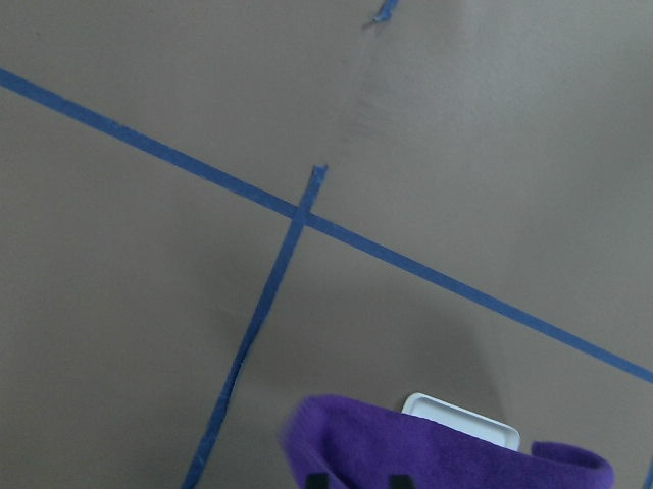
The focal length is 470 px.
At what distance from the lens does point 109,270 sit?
1.002 ft

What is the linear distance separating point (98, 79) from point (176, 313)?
158mm

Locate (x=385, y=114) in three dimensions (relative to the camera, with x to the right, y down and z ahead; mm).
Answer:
(44, -100, 358)

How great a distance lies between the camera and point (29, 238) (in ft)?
0.96

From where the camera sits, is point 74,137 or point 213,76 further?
point 213,76

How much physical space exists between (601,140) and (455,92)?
15.0 centimetres

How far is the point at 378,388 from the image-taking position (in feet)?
1.18

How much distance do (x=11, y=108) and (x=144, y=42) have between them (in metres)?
0.09

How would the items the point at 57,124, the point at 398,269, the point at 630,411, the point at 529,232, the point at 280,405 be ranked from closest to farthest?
the point at 57,124
the point at 280,405
the point at 398,269
the point at 529,232
the point at 630,411

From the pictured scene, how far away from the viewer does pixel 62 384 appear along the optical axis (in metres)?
0.30

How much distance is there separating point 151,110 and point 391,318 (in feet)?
0.74

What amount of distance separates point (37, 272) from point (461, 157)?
31.1cm

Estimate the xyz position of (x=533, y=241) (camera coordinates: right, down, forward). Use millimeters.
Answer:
(173, -5, 399)

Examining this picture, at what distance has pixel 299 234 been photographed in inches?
13.43

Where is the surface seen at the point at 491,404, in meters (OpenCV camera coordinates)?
(0.135, 0.130, 0.390)

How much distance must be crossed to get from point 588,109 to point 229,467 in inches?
16.17

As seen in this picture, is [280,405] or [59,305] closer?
[59,305]

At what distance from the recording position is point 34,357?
29.4 centimetres

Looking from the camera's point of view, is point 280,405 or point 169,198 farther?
point 280,405

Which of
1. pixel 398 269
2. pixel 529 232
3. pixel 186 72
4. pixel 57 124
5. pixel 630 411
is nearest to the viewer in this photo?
pixel 57 124

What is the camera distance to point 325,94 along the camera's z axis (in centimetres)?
34.4

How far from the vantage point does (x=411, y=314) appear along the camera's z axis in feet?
1.21

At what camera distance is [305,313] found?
343 millimetres
